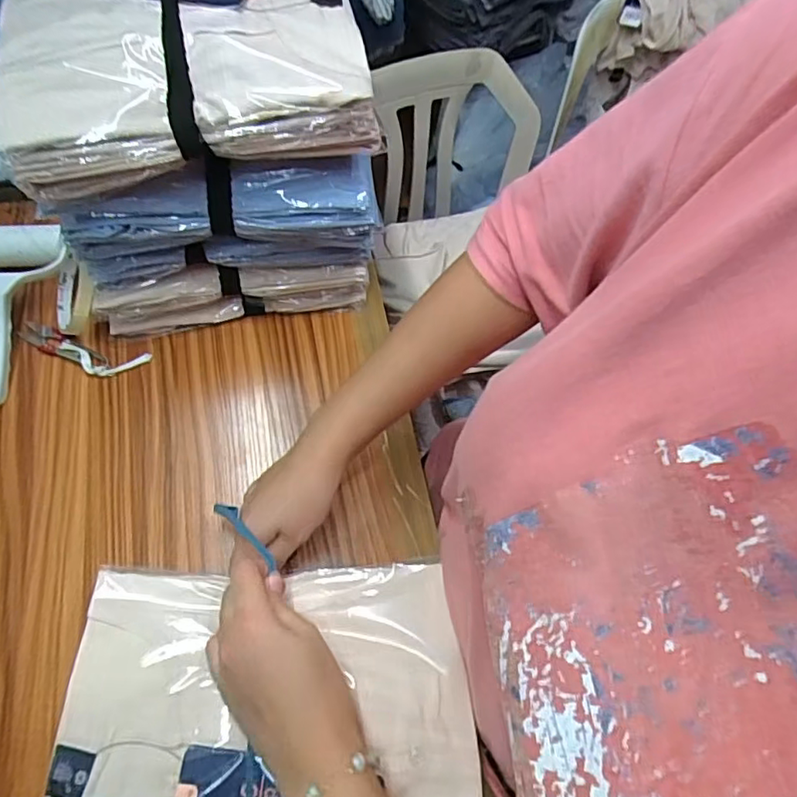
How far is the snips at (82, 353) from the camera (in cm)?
55.0
